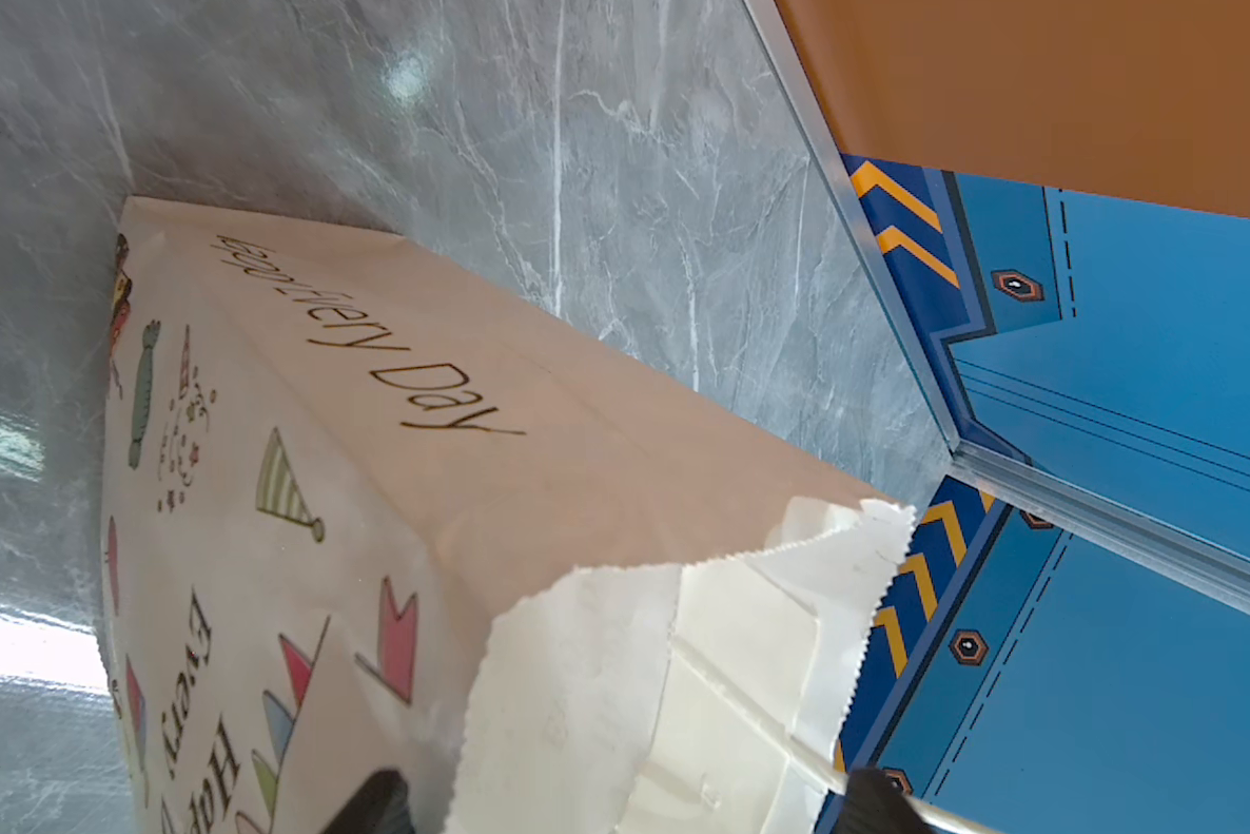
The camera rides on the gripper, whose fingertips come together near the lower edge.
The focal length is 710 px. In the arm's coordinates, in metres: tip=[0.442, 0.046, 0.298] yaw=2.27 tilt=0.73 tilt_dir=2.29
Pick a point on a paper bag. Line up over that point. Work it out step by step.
Paper bag: pixel (396, 472)
Spot straight below the gripper: (158, 291)
Gap right in the image ≈ -0.002 m
Gap up in the image ≈ 0.023 m, after correcting for the viewing angle (in raw pixels, the point is below the landing spot)
Image right, in the arm's axes = (cos(yaw), sin(yaw)) = (cos(2.27), sin(2.27)) = (-0.644, 0.765)
Image up, in the arm's axes = (-sin(yaw), cos(yaw)) = (-0.765, -0.644)
Move = gap right × image right + gap up × image up = -0.002 × (-0.644, 0.765) + 0.023 × (-0.765, -0.644) = (-0.016, -0.016) m
Goal = tip + move = (0.442, 0.046) + (-0.016, -0.016) = (0.426, 0.030) m
Distance to move = √((-0.016)² + (-0.016)²) = 0.023 m
Already lined up (within 0.02 m)? 0.023 ≥ 0.02, so no
